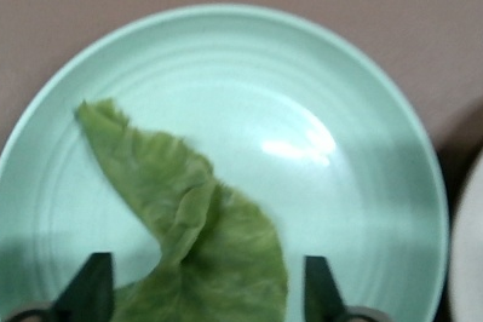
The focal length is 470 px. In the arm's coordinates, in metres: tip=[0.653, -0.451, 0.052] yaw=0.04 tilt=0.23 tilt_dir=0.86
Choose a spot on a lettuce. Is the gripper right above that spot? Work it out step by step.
Lettuce: pixel (191, 276)
Where the gripper would land: (200, 264)
Error right in the image ≈ -0.004 m
Error up in the image ≈ -0.005 m
Image right, in the arm's axes = (cos(yaw), sin(yaw)) = (cos(0.04), sin(0.04)) = (0.999, 0.040)
Image up, in the arm's axes = (-sin(yaw), cos(yaw)) = (-0.040, 0.999)
Move = error right × image right + error up × image up = -0.004 × (0.999, 0.040) + (-0.005) × (-0.040, 0.999) = (-0.004, -0.005) m
Goal = tip + move = (0.653, -0.451) + (-0.004, -0.005) = (0.649, -0.456) m
Length of the move = √((-0.004)² + (-0.005)²) = 0.006 m
Lined up (within 0.02 m)? 0.006 < 0.02, so yes
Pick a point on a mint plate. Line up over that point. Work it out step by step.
Mint plate: pixel (331, 119)
Where the gripper would land: (200, 264)
Error right in the image ≈ 0.063 m
Error up in the image ≈ 0.062 m
Image right, in the arm's axes = (cos(yaw), sin(yaw)) = (cos(0.04), sin(0.04)) = (0.999, 0.040)
Image up, in the arm's axes = (-sin(yaw), cos(yaw)) = (-0.040, 0.999)
Move = error right × image right + error up × image up = 0.063 × (0.999, 0.040) + 0.062 × (-0.040, 0.999) = (0.060, 0.064) m
Goal = tip + move = (0.653, -0.451) + (0.060, 0.064) = (0.713, -0.387) m
Length of the move = √(0.060² + 0.064²) = 0.088 m
Lined up already (within 0.02 m)? 0.088 ≥ 0.02, so no
